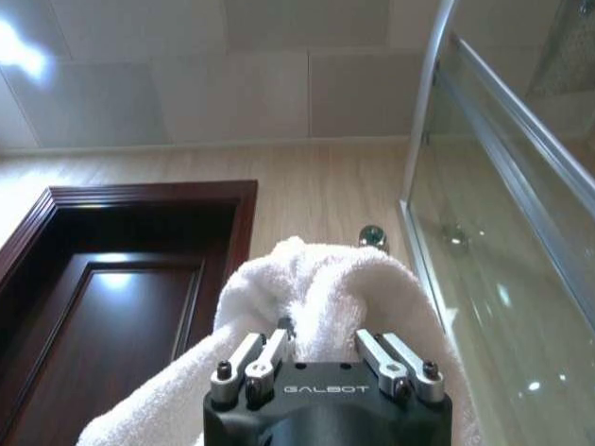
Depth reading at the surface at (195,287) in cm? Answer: 106.8
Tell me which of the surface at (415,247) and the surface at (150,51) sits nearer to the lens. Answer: surface at (415,247)
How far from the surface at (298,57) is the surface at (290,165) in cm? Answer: 31.7
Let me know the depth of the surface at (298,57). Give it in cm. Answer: 119.6
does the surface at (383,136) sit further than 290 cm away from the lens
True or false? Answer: False
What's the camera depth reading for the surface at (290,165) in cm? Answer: 126.9
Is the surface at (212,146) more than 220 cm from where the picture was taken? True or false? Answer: False
